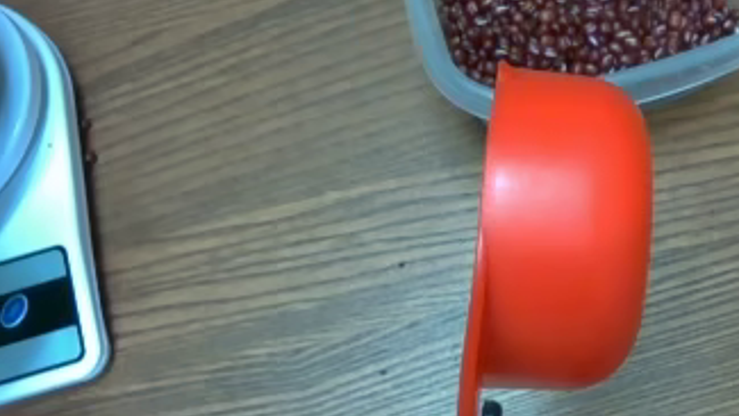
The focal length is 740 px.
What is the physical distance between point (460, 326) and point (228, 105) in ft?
0.557

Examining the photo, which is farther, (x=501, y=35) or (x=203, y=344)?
(x=203, y=344)

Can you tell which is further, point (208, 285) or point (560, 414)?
point (208, 285)

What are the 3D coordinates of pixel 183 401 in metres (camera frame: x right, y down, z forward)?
(-0.084, 0.090, 0.356)

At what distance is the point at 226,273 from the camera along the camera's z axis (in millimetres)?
373

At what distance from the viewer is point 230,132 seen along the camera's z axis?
39.8 cm

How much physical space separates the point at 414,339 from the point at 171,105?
182 mm

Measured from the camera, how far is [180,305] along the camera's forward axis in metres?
0.372

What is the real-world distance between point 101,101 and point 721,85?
12.76 inches

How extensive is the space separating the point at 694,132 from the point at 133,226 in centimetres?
28.3

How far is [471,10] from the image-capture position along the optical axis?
0.341 m

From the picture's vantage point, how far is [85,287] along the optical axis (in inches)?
14.36

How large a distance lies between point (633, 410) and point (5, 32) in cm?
35.0

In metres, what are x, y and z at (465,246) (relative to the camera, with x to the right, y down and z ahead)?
(0.047, 0.018, 0.352)

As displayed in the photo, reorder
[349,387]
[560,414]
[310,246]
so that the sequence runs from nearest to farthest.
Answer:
[560,414], [349,387], [310,246]

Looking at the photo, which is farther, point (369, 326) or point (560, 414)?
point (369, 326)

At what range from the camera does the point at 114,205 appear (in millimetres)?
398

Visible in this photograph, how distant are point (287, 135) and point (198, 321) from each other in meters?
0.102

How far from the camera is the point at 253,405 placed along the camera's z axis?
34.8cm

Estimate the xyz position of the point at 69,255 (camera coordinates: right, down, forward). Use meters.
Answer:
(-0.137, 0.023, 0.369)

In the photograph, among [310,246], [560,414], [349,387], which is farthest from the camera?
[310,246]

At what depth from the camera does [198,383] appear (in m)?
0.357

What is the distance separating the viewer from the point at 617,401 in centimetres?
31.3
